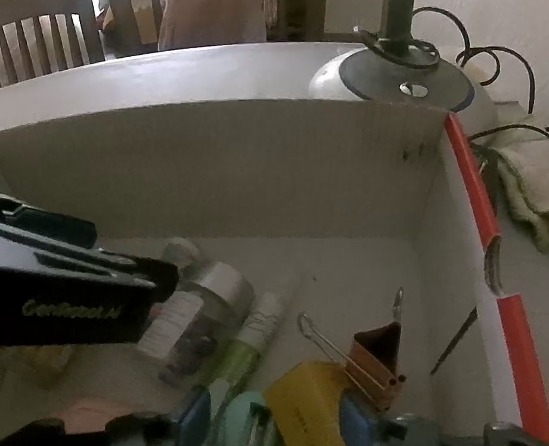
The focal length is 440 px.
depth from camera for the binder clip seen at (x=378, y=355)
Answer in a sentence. The depth at the binder clip seen at (x=378, y=355) is 7.6 inches.
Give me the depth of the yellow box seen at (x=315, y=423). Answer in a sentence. Seen from the camera, the yellow box seen at (x=315, y=423) lies at a depth of 7.1 inches.
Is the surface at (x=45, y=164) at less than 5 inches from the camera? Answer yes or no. No.
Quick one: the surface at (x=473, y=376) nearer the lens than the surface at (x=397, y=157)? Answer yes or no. Yes.
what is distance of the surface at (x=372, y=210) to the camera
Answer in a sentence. The range from the camera to the surface at (x=372, y=210) is 10.7 inches.
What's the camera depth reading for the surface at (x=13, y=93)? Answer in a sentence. The distance between the camera and the surface at (x=13, y=93) comes out to 18.6 inches.
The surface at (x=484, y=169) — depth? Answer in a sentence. The camera is separated from the surface at (x=484, y=169) by 12.7 inches.
